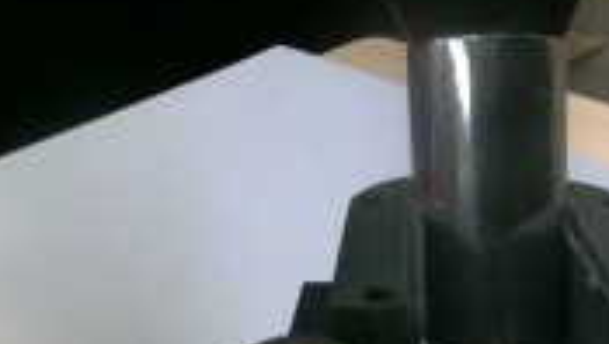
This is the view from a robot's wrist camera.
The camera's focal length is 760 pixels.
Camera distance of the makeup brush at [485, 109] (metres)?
0.073 m
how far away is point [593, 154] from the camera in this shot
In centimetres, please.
46.3 cm
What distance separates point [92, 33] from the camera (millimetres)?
1134 mm
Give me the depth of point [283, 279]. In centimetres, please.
38.1 cm
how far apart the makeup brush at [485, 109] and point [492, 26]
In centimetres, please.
0.8 cm
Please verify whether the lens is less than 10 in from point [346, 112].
Nope
